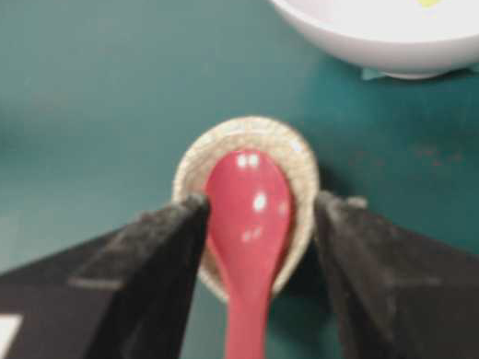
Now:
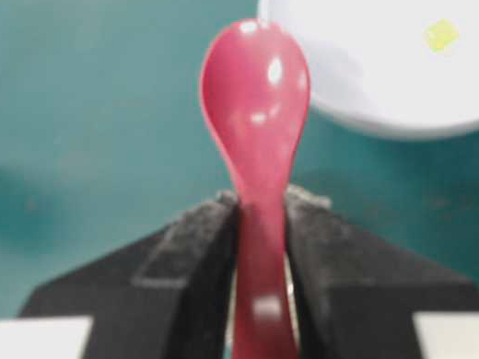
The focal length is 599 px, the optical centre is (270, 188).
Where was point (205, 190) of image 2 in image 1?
[189, 131]
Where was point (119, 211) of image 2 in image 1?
[91, 148]
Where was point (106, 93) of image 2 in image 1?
[90, 38]
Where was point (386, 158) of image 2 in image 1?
[374, 107]
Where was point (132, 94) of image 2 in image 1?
[117, 40]
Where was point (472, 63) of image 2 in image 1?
[466, 18]
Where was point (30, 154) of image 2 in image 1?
[5, 92]
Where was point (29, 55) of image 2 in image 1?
[16, 2]
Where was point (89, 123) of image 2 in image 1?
[70, 65]
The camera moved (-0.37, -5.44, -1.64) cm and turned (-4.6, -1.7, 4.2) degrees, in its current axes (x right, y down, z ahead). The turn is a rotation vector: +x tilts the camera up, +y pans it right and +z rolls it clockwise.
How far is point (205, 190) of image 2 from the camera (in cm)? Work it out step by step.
In image 1: (189, 131)
Lens distortion: small
Without the rotation = (189, 131) rotated by (4.6, 1.7, -4.2) degrees = (201, 88)
Disparity in y = 88 - 190 = -102 px
Pixels from centre = 88 - 188 = -100 px
Depth = (focal length × move down - pixels from centre × move ahead) / disparity = (599 × (-5.44) - (-100) × (-1.64)) / (-102) = (-3258.56 - 164) / (-102) = -3422.56 / (-102) = 33.6 cm
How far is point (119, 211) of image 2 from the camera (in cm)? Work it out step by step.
In image 1: (91, 148)
Lens distortion: small
Without the rotation = (91, 148) rotated by (4.6, 1.7, -4.2) degrees = (105, 113)
Disparity in y = 113 - 211 = -98 px
Pixels from centre = 113 - 188 = -75 px
Depth = (focal length × move down - pixels from centre × move ahead) / disparity = (599 × (-5.44) - (-75) × (-1.64)) / (-98) = (-3258.56 - 123) / (-98) = -3381.56 / (-98) = 34.5 cm
